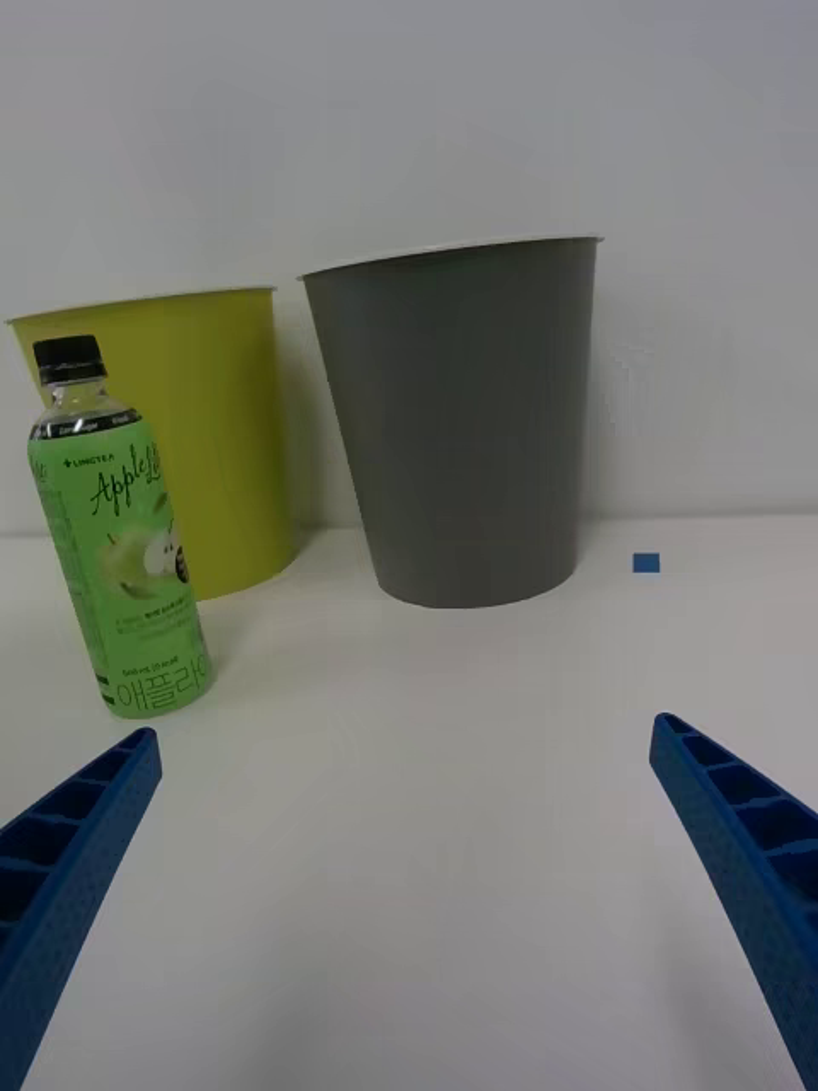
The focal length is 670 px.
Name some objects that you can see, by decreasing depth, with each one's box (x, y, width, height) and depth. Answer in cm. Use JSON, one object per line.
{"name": "small blue square", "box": [632, 552, 29, 22], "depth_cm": 50.5}
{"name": "yellow bin", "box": [10, 288, 283, 310], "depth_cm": 47.9}
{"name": "gray bin", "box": [303, 237, 295, 370], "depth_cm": 39.9}
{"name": "green plastic bottle", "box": [29, 336, 184, 383], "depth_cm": 33.0}

